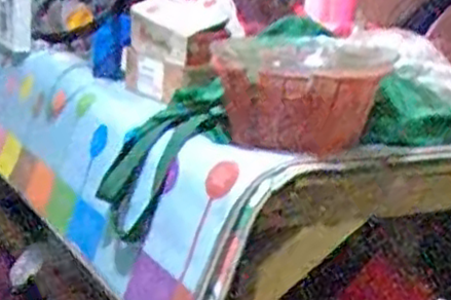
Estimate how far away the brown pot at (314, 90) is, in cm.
85.8
